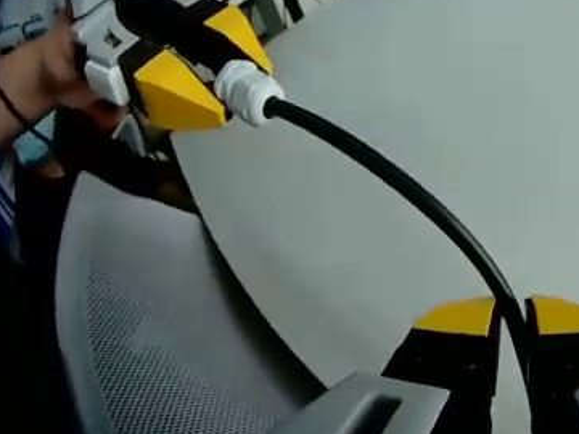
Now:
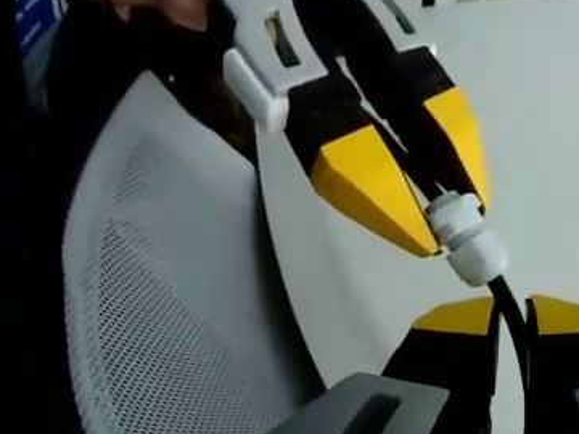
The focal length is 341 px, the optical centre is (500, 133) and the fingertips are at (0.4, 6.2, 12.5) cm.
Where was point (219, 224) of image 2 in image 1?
[180, 270]
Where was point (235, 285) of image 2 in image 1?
[210, 316]
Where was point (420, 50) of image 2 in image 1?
[203, 0]
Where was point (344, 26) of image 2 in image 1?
[149, 11]
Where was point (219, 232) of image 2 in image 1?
[182, 276]
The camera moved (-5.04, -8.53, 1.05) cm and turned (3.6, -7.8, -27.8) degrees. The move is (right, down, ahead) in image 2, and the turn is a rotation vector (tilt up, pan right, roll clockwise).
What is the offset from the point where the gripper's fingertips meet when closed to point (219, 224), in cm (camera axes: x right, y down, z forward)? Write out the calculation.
Same point in image 1: (180, 270)
Lens distortion: too large to triangulate
Depth ≈ 21.2 cm
Right of the camera ≈ -24.3 cm
Down from the camera ≈ 7.9 cm
Offset = (right, down, depth) - fingertips = (-24.3, 7.9, 21.2) - (0.4, 6.2, 12.5) = (-24.7, 1.7, 8.7) cm
Between the fingers? no
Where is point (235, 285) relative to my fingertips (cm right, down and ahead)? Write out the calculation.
Same point in image 1: (210, 316)
Lens distortion: too large to triangulate
Depth ≈ 19.3 cm
Right of the camera ≈ -21.5 cm
Down from the camera ≈ 12.3 cm
Offset = (right, down, depth) - fingertips = (-21.5, 12.3, 19.3) - (0.4, 6.2, 12.5) = (-21.9, 6.1, 6.8) cm
Between the fingers? no
